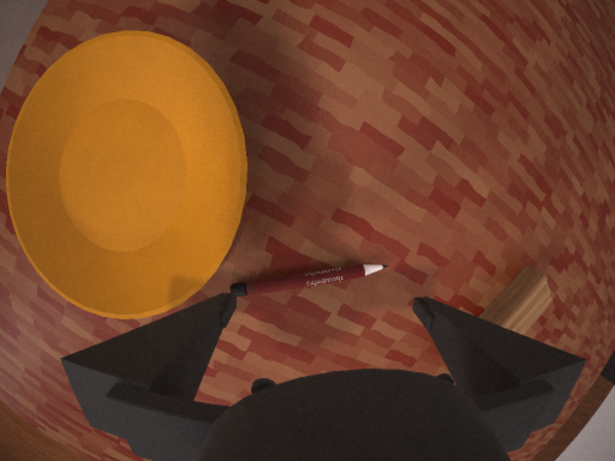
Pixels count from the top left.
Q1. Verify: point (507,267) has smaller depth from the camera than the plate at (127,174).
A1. No.

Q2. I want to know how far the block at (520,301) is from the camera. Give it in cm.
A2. 17.6 cm.

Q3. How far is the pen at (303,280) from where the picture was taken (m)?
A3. 0.164 m.

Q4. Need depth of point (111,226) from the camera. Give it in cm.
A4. 14.5 cm.

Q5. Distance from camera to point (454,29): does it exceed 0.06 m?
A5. Yes.

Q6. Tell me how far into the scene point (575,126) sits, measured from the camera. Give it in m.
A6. 0.180 m.

